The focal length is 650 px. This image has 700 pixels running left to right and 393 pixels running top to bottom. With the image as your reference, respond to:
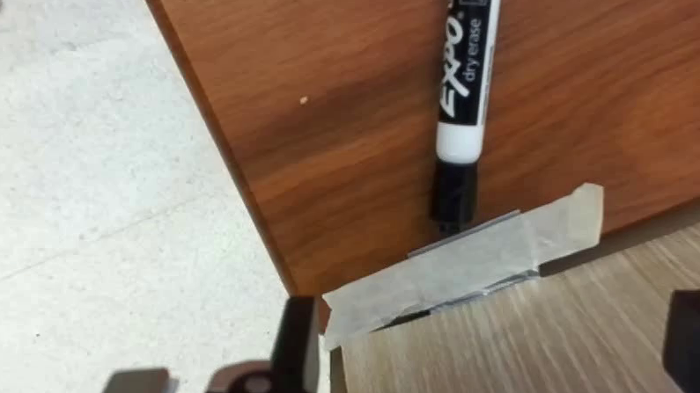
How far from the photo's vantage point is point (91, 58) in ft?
3.114

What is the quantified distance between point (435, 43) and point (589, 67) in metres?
0.059

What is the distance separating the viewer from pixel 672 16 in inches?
9.29

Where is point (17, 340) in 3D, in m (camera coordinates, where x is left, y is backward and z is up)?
(0.533, -1.055, -0.234)

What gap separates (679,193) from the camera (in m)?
0.253

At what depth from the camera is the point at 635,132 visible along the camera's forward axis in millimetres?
246

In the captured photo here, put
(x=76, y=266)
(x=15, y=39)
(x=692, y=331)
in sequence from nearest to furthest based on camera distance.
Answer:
(x=692, y=331)
(x=15, y=39)
(x=76, y=266)

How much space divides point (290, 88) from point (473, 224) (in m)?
0.089

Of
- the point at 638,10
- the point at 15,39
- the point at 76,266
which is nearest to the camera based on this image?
the point at 638,10

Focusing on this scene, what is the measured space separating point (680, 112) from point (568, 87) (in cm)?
4.5

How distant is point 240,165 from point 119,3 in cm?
77.5

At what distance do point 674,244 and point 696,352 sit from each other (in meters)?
0.113

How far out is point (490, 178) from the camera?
0.826 feet

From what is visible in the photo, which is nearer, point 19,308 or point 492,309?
point 492,309

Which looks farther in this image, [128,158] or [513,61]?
[128,158]

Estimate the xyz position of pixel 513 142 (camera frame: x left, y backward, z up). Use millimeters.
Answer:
(-63, -248, 21)

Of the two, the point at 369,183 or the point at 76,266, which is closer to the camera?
the point at 369,183

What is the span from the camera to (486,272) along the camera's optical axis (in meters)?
0.258

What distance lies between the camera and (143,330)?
3.468ft

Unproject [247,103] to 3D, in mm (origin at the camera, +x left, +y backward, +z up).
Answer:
(38, -246, 34)

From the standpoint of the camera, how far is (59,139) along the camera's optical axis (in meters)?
0.977

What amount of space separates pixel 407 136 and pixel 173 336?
2.979 ft

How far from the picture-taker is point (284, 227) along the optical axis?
0.846 ft
